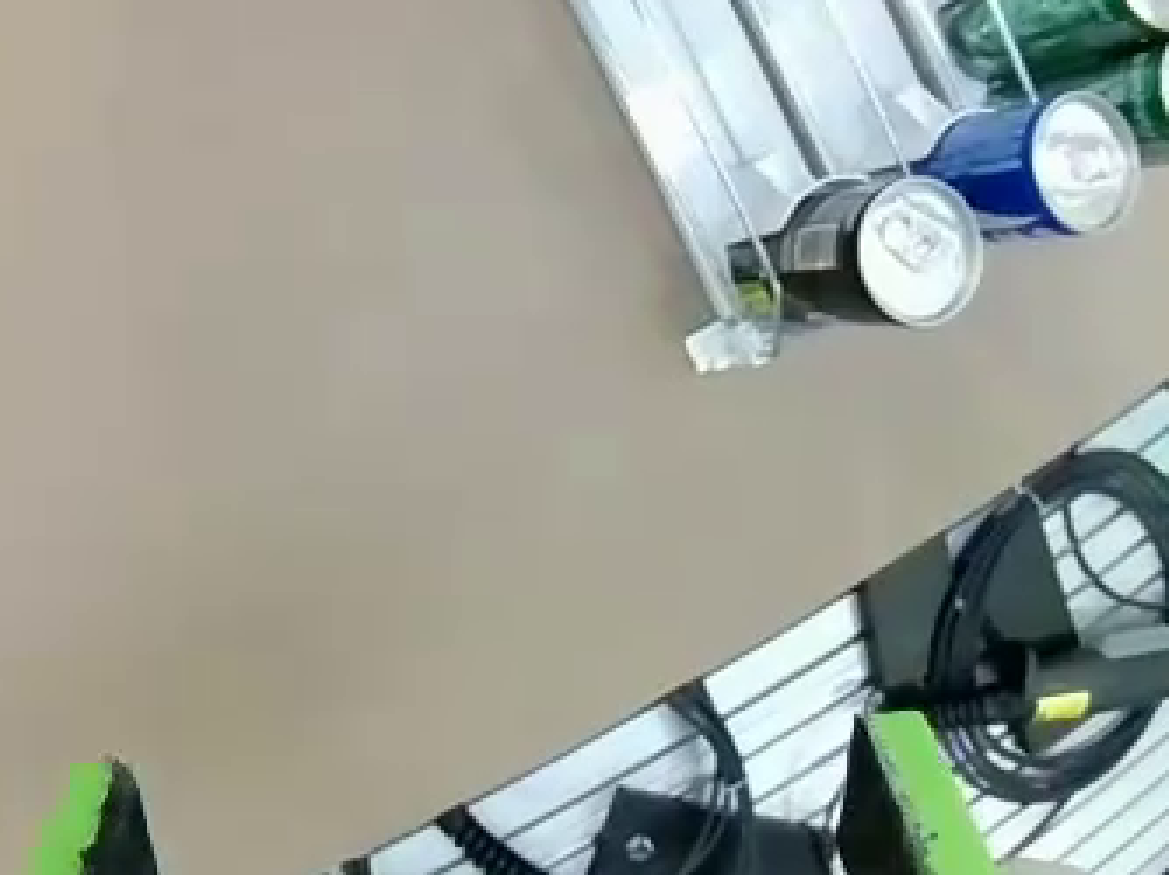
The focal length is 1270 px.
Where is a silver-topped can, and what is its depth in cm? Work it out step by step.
Location: (876, 250)
Endpoints: (857, 180), (857, 320)
Span in pixels = 320 − 180 = 140 px
True span ≈ 5.0 cm
Distance = focal length × true span ÷ span in pixels = 1270 × 5.0 ÷ 140 = 45.4 cm
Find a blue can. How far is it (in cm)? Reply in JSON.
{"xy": [1041, 169], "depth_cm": 40.4}
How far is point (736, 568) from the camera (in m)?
0.543
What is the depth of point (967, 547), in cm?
71.1
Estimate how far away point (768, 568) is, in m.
0.546
